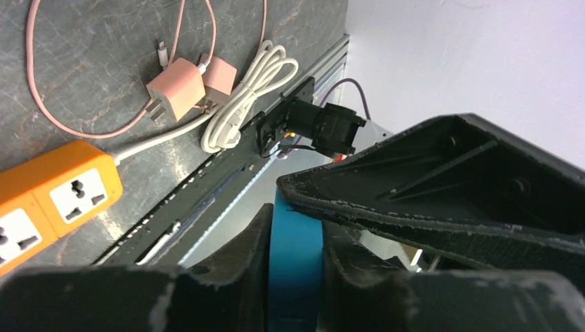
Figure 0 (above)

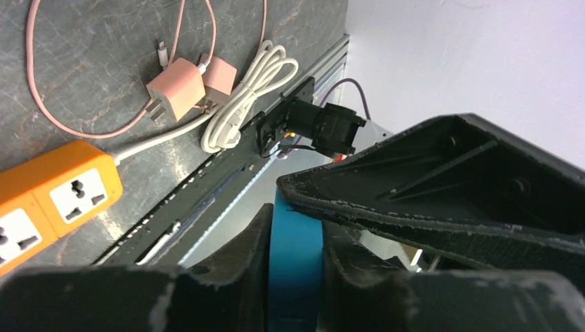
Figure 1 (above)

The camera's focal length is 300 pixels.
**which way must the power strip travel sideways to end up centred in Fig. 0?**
Right

